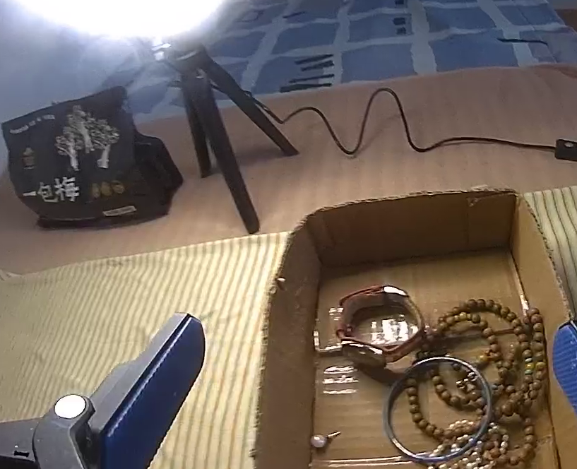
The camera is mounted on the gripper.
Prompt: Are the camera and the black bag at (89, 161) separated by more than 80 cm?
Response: No.

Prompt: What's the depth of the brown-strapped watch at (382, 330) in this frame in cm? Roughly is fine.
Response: 30 cm.

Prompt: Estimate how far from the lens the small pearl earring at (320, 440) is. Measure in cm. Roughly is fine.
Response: 27 cm.

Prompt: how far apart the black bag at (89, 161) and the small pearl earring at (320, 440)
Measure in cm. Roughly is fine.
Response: 39 cm.

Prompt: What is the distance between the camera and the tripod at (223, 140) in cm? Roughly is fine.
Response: 40 cm.

